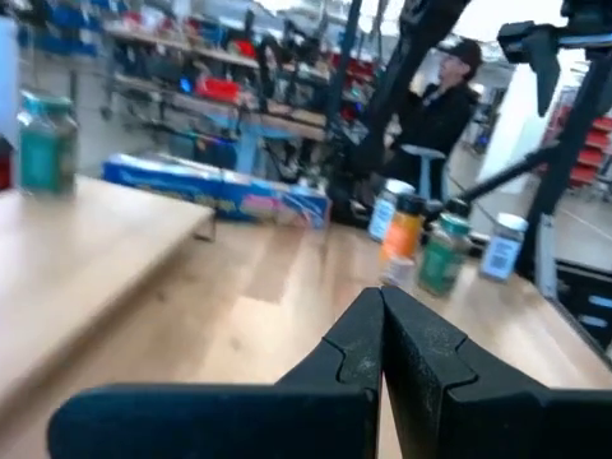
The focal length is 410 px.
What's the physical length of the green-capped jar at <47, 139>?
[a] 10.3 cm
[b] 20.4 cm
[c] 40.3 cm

a

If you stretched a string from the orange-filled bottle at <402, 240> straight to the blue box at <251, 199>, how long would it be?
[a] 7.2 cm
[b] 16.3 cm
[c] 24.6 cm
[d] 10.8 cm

c

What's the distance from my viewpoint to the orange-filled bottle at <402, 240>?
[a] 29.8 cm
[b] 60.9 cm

b

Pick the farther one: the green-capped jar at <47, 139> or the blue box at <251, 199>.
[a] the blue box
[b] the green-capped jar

a

